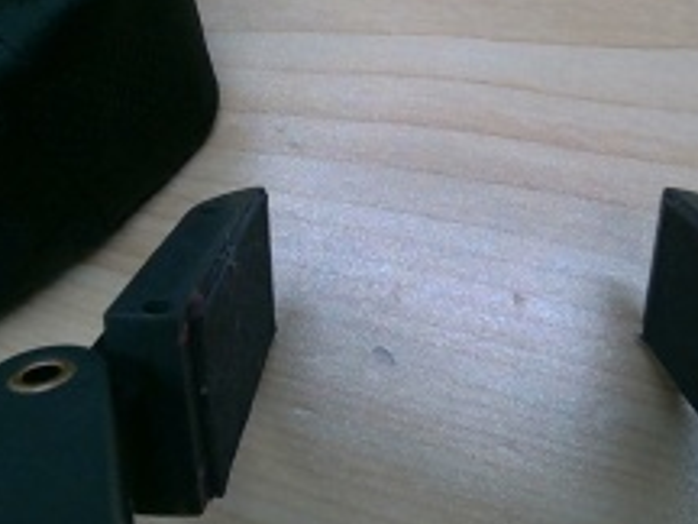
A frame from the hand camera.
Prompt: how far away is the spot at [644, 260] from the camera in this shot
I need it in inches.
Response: 4.3 inches.

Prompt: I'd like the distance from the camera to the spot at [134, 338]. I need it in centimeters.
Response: Estimated at 6.7 centimeters.

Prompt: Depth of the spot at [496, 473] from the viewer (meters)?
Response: Approximately 0.097 meters.

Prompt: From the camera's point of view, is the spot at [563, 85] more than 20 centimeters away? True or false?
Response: false

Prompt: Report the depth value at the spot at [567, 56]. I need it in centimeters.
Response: Close to 12.7 centimeters.

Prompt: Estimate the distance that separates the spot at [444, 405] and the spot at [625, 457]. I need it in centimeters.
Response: 2.6 centimeters or so.

